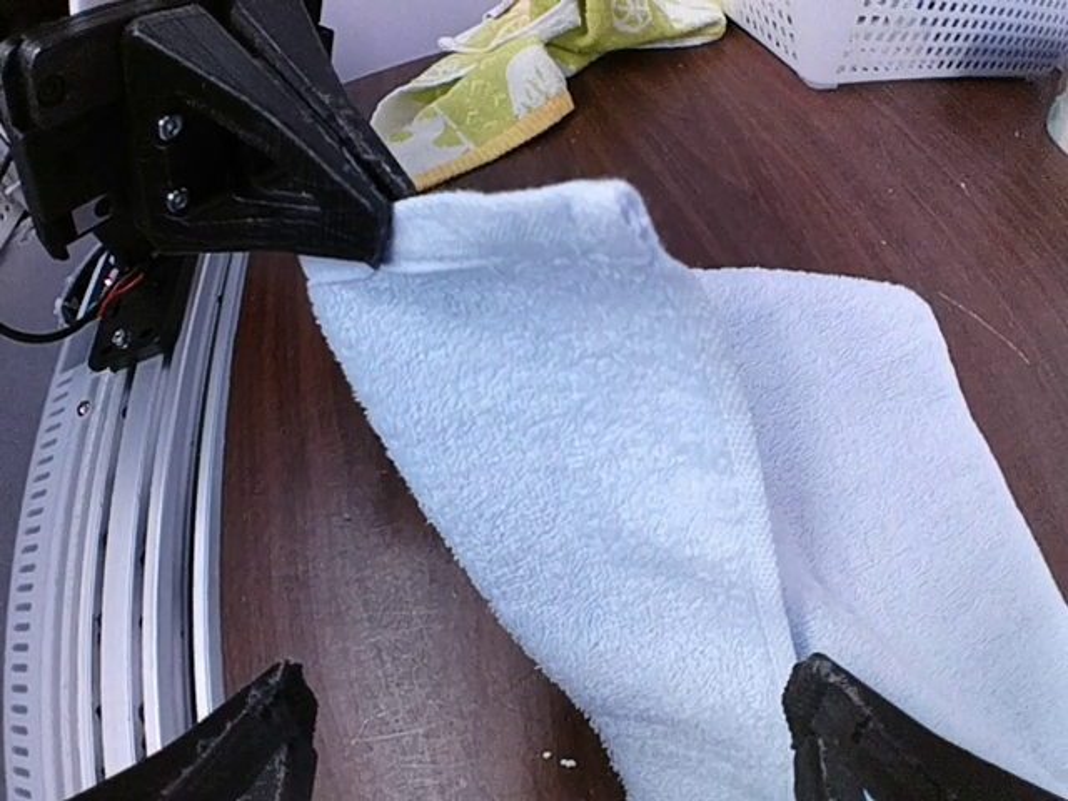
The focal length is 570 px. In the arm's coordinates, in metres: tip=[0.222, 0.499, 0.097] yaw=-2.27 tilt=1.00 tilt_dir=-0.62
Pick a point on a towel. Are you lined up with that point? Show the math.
Towel: at (698, 479)
Where the gripper would land if lowered straight down: (575, 708)
Gap right in the picture ≈ 0.029 m
Gap up in the picture ≈ 0.039 m
Picture right, in the arm's axes = (cos(yaw), sin(yaw)) = (cos(-2.27), sin(-2.27)) = (-0.644, -0.765)
Picture up, in the arm's axes = (-sin(yaw), cos(yaw)) = (0.765, -0.644)
Move = gap right * picture right + gap up * picture up = 0.029 * (-0.644, -0.765) + 0.039 * (0.765, -0.644) = (0.011, -0.047) m
New position = tip + move = (0.222, 0.499) + (0.011, -0.047) = (0.233, 0.452) m
Length of the move = sqrt(0.011^2 + (-0.047)^2) = 0.048 m
Lined up (within 0.02 m)? 0.048 >= 0.02, so no
